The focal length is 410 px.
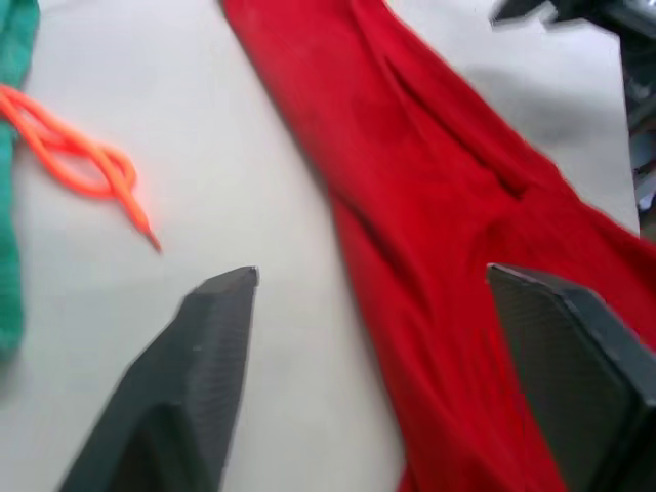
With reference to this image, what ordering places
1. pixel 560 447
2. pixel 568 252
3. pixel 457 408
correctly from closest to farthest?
pixel 560 447, pixel 457 408, pixel 568 252

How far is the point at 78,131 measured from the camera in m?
0.193

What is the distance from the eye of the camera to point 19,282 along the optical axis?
0.466 feet

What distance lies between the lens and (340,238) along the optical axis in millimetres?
191

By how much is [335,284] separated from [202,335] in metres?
0.115

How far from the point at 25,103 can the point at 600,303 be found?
225mm

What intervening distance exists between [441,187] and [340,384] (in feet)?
0.422

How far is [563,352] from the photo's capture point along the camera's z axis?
6.8 cm

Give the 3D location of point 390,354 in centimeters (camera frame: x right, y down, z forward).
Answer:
(2.5, 4.3, 16.0)

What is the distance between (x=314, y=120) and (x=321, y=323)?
4.83 inches

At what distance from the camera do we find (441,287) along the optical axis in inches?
7.28

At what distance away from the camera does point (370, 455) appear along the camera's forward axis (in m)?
0.141

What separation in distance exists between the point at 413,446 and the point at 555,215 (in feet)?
0.546

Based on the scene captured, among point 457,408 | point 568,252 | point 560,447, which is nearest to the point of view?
point 560,447

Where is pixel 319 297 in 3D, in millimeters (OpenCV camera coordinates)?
(-3, 22, 172)

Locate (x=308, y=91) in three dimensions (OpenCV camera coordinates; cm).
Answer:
(-1.2, -9.5, 24.6)

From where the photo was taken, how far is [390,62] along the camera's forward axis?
291 millimetres

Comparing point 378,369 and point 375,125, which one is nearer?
point 378,369

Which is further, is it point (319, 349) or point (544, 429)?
point (319, 349)

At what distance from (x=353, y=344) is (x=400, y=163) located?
0.378ft

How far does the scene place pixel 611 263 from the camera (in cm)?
22.9

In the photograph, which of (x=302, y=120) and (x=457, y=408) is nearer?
(x=457, y=408)

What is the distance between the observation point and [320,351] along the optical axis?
0.159 meters
